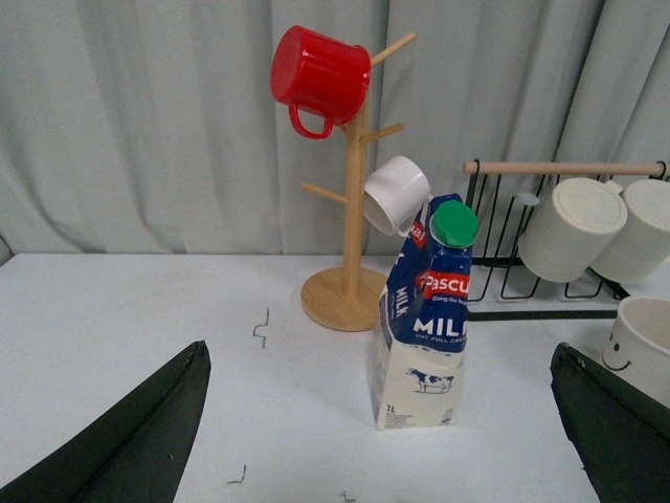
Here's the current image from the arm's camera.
Query: As the camera sees it, on which side, right or left, is the cap @ (454,220) free to be touched without a sideways swipe also catching the red mug?
1: left 2: right
Result: 2
Query: To widen the gap between the cup and the cap @ (454,220) by moving only the cap @ (454,220), should it be shoved left or right in the image?
1: left 2: right
Result: 1
Query: Viewed from the camera, which direction does the cup move if it trades places with the red mug: left or right?
1: left 2: right
Result: 1
Query: Discarding the one that sits lower in the picture, which of the red mug or the cup is kept?
1: the red mug 2: the cup
Result: 1
Query: When painting this scene from back to front, would the cap @ (454,220) be painted after the cup?
1: no 2: yes
Result: 2
Query: If a scanner read this picture from top to bottom, which of the cap @ (454,220) or the red mug would get scanned first?
1: the cap 2: the red mug
Result: 2
